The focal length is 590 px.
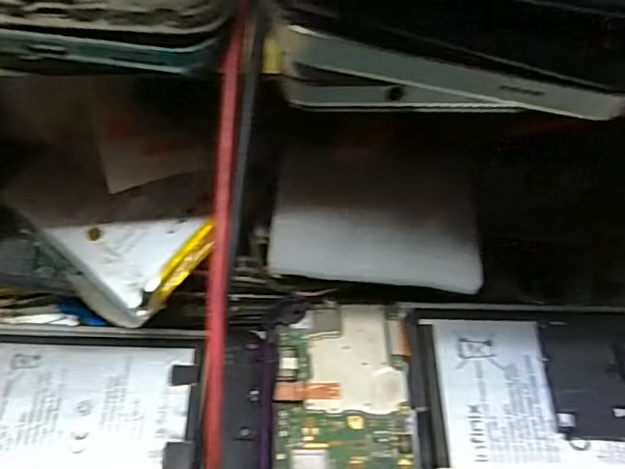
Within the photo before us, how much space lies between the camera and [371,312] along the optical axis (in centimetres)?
20.6

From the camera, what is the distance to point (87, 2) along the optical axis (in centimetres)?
13.0

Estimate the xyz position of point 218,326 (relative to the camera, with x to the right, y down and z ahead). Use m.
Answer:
(-0.022, 0.021, 0.133)

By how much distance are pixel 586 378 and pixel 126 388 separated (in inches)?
6.44

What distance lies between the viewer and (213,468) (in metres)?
0.128

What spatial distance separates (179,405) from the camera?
0.216 m

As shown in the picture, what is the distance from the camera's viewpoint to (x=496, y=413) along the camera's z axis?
18.5 cm

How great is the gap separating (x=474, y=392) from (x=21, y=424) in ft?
0.533

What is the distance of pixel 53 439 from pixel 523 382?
0.546ft

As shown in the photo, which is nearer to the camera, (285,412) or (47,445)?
(285,412)

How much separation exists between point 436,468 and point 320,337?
2.22 inches

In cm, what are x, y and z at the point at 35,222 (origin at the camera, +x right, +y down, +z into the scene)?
(-10.5, -0.4, 22.5)

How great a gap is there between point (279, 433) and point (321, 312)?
0.046 m

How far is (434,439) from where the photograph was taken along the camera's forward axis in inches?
7.06

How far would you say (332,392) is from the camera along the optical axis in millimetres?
186

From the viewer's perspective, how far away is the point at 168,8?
0.130 metres

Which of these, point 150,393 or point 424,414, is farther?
point 150,393

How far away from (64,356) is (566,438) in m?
0.184

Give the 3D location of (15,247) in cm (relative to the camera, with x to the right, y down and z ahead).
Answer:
(-11.4, 0.6, 22.6)

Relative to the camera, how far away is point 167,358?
22.6 centimetres
